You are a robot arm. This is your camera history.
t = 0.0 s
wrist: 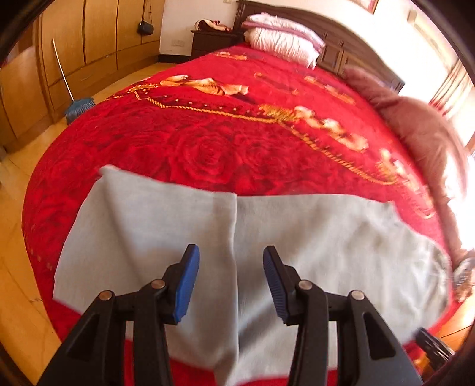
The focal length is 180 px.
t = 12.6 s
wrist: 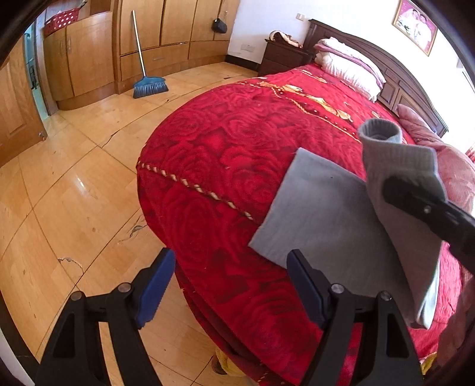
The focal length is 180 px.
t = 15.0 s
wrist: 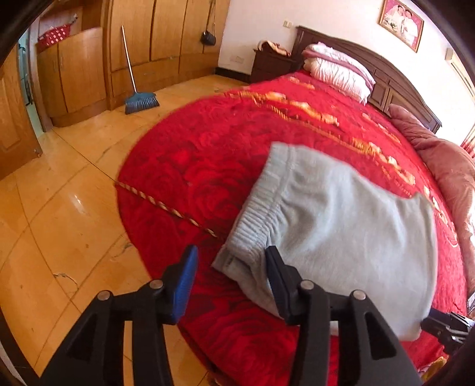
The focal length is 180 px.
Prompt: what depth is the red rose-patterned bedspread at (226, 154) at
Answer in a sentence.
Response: From where the picture was taken, the red rose-patterned bedspread at (226, 154) is about 0.196 meters away.

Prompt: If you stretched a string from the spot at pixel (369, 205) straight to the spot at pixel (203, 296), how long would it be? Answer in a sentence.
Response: Taking depth into account, the spot at pixel (369, 205) and the spot at pixel (203, 296) are 0.176 meters apart.

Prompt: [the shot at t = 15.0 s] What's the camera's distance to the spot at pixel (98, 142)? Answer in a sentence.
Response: The distance from the camera to the spot at pixel (98, 142) is 0.858 meters.

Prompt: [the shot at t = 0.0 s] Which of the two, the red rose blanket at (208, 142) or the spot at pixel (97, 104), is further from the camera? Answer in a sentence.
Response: Of the two, the red rose blanket at (208, 142) and the spot at pixel (97, 104), the farther is the spot at pixel (97, 104).

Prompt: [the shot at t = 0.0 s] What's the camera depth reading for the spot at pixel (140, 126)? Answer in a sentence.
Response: From the lens, the spot at pixel (140, 126) is about 0.209 meters away.

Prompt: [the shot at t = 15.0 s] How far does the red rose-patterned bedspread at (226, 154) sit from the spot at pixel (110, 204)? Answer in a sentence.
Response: From the spot at pixel (110, 204) to the red rose-patterned bedspread at (226, 154) it is 0.657 meters.

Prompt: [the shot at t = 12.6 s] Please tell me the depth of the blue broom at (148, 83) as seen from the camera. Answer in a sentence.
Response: Along the camera's viewing axis, the blue broom at (148, 83) is 1.029 meters out.

